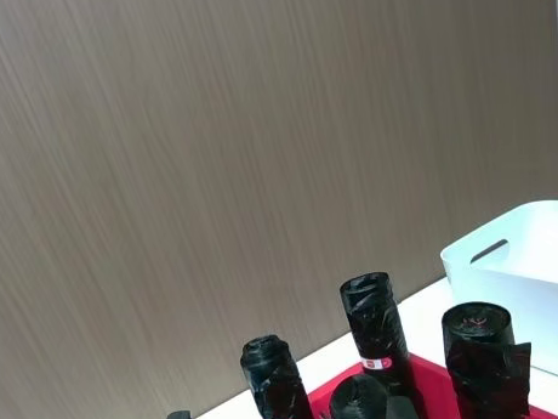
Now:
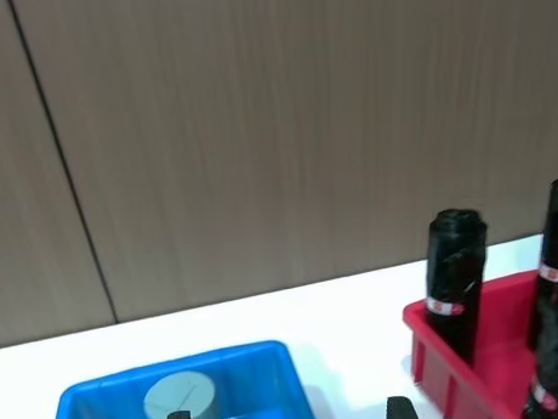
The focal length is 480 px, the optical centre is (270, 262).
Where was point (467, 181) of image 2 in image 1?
[302, 285]
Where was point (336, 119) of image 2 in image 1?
[161, 269]
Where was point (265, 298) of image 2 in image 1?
out of view
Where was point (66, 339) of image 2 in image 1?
out of view
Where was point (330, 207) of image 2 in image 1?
[182, 345]
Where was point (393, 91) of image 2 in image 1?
[206, 231]
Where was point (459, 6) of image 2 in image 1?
[239, 151]
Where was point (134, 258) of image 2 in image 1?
out of view
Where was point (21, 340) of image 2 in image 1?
out of view
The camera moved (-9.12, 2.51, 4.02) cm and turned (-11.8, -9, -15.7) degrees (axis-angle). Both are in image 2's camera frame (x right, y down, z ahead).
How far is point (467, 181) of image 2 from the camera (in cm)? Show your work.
Same point in image 1: (302, 285)
Lens distortion: small
Without the rotation = (302, 285) rotated by (11.8, 9, 15.7) degrees = (385, 205)
Disparity in x = 385 - 467 = -82 px
Pixels from centre = 385 - 270 = 115 px
Depth = (focal length * move right - pixels from centre * move ahead) / disparity = (480 * (-9.12) - 115 * 4.02) / (-82) = (-4377.6 - 462.3) / (-82) = -4839.9 / (-82) = 59.0 cm
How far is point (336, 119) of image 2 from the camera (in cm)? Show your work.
Same point in image 1: (161, 269)
Lens distortion: small
Without the rotation = (161, 269) rotated by (11.8, 9, 15.7) degrees = (252, 151)
Disparity in x = 252 - 336 = -84 px
Pixels from centre = 252 - 270 = -18 px
Depth = (focal length * move right - pixels from centre * move ahead) / disparity = (480 * (-9.12) - (-18) * 4.02) / (-84) = (-4377.6 - (-72.36)) / (-84) = -4305.24 / (-84) = 51.3 cm
